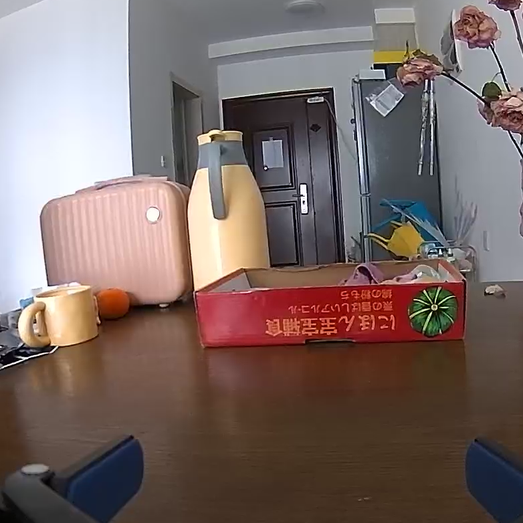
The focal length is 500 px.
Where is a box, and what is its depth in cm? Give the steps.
Position in the image: (255, 306)
Edge pixels: (196, 310), (465, 299)
Size in the image = sqrt((465 - 196)**2 + (310 - 299)**2) = 269 px
True size ~ 32.3 cm
Distance = focal length * true size / size in the image = 500 * 32.3 / 269 = 60.0 cm
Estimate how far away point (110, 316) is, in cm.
84.5
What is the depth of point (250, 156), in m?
5.049
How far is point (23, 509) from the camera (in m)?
0.075
